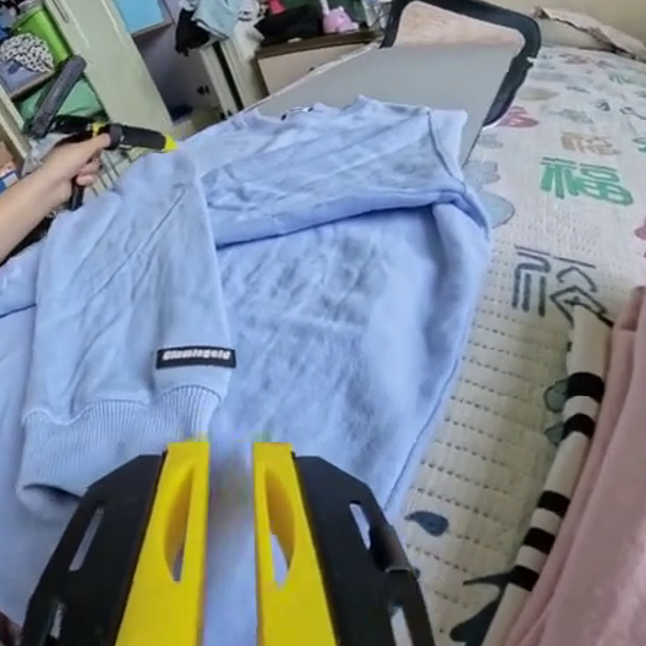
Q1. Let me know the depth of the spot at (591, 510). [cm]
A1. 13.7 cm.

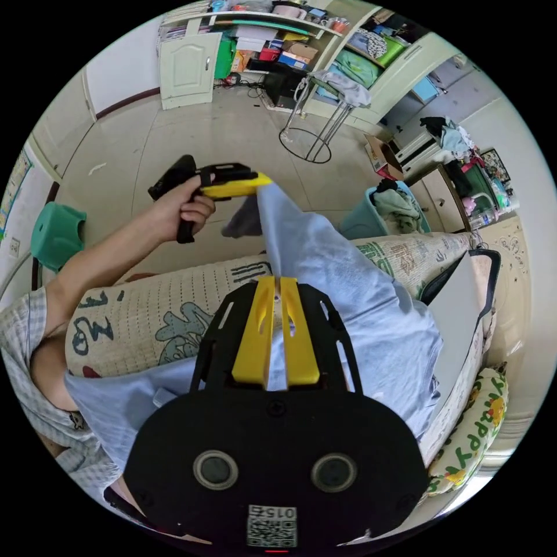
Q2. Let me know the depth of the spot at (342, 187). [cm]
A2. 103.2 cm.

